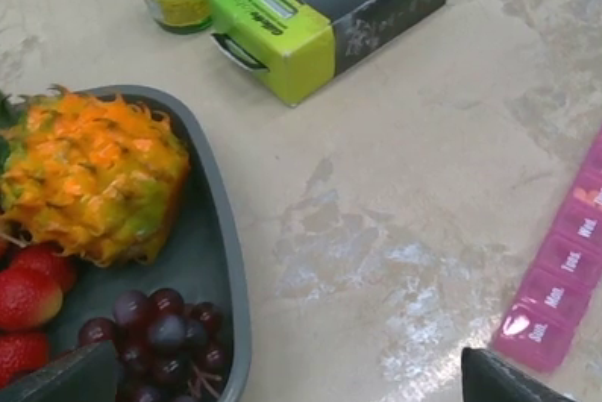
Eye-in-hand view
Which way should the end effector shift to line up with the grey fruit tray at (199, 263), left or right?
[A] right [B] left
[B]
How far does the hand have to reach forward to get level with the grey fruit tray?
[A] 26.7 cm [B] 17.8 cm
[B]
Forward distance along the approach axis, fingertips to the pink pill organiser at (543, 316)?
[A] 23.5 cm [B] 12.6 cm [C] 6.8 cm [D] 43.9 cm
[B]
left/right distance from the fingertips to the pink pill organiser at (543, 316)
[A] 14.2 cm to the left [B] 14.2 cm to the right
[B]
